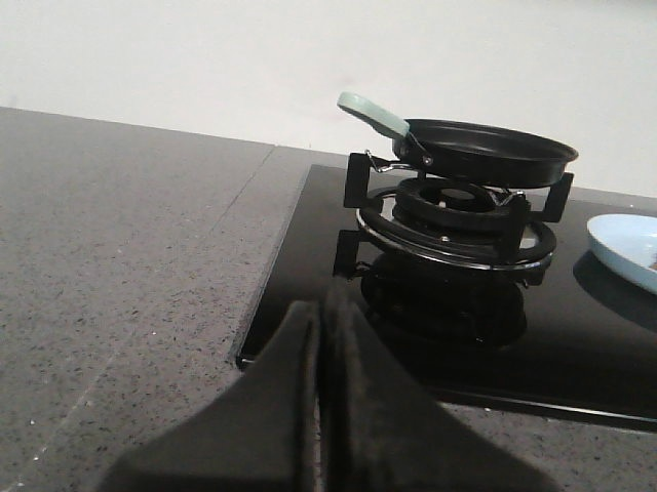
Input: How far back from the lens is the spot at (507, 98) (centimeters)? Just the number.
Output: 69.6
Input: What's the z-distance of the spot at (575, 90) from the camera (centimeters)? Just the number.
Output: 68.7
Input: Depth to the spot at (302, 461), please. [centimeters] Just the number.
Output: 6.3
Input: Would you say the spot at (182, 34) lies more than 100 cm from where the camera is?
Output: no
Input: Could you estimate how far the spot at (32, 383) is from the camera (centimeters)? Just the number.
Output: 23.1
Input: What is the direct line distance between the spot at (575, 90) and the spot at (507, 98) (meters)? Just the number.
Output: 0.089
